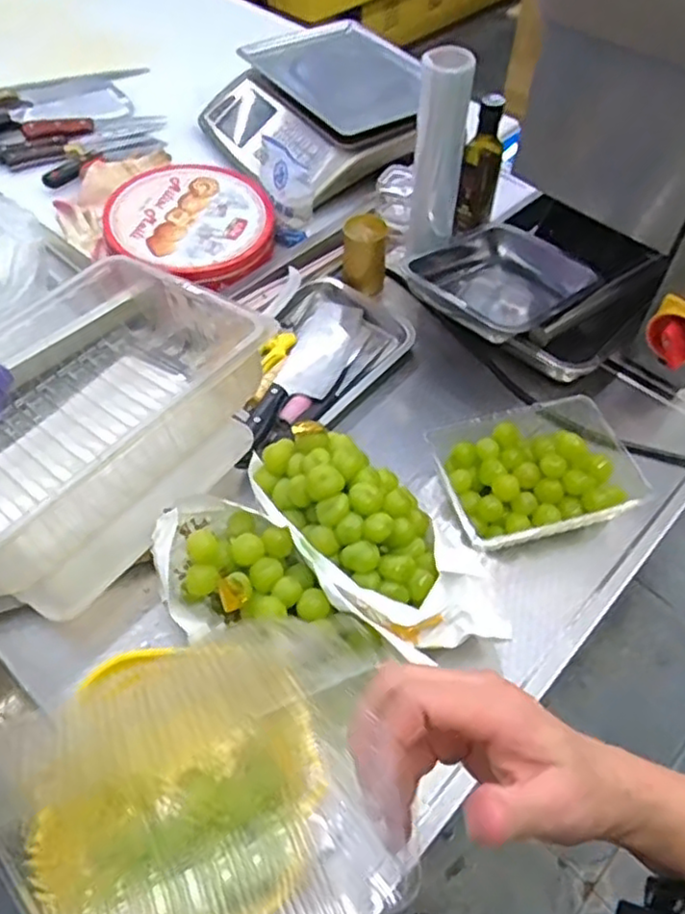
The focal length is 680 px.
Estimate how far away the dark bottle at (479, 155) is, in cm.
94.8
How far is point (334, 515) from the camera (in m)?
0.60
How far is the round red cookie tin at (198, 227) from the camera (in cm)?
94.8
